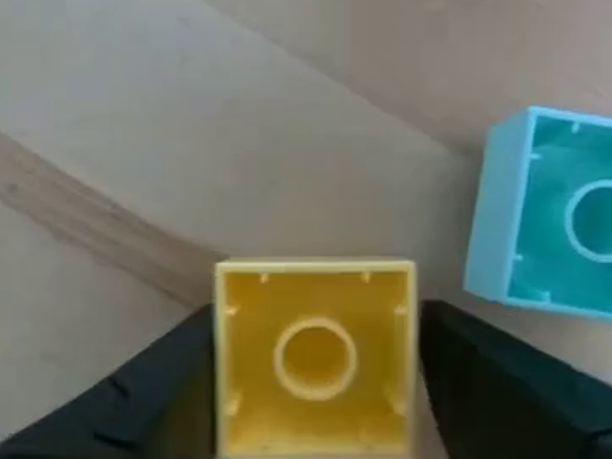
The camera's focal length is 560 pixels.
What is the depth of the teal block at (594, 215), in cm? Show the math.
Actual size ≈ 3.1 cm
Edges: (579, 314), (610, 119)
Size in pixels = √((610 - 579)² + (314 - 119)²) = 197 px
Depth = focal length × actual size / size in pixels = 560 × 3.1 / 197 = 8.8 cm
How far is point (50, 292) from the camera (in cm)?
11.4
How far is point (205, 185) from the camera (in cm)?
11.3
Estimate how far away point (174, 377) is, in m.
0.075
